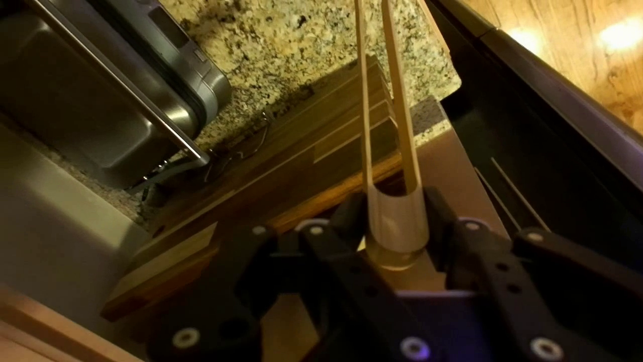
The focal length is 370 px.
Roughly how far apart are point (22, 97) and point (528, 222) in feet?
2.415

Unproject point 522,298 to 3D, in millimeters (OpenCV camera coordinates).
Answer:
(46, 27, 85)

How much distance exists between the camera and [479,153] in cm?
57.0

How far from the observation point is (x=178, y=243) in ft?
1.904

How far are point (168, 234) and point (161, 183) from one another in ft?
0.699

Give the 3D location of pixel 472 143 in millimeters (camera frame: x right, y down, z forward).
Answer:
(243, -63, 603)

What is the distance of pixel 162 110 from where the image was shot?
0.569 meters

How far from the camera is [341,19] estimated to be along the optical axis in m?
0.623

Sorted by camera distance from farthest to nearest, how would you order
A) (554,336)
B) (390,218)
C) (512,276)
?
(390,218), (512,276), (554,336)

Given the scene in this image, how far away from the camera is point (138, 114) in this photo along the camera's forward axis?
22.70 inches

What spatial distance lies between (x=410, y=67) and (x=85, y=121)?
0.551 metres

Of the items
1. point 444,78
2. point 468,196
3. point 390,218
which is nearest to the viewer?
point 390,218

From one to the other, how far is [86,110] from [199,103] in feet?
0.557

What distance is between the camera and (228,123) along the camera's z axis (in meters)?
0.742

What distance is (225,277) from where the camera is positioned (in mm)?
102

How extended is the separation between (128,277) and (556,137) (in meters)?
0.685

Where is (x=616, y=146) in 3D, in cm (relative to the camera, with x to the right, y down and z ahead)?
(34.2, -4.1, 43.2)

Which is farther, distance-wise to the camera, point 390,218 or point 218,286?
point 390,218

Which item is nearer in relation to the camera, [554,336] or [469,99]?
[554,336]

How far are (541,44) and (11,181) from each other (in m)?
1.833

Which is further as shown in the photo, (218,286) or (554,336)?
(218,286)

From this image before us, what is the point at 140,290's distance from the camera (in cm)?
54.7

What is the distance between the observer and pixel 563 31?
1530mm
